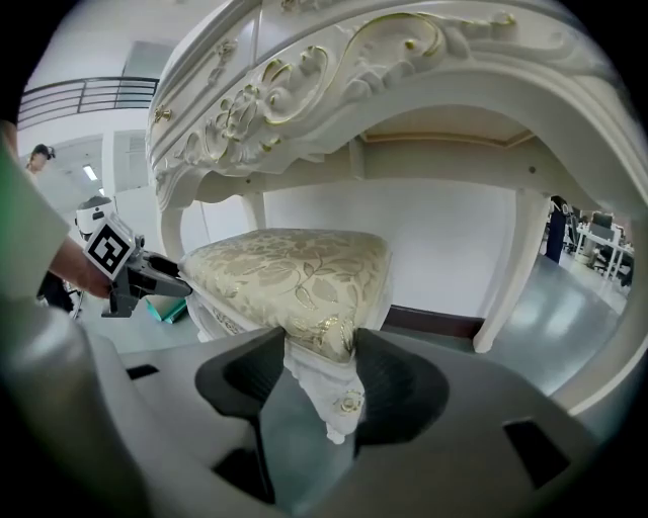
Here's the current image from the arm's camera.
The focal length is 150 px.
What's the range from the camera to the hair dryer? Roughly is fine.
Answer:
not visible
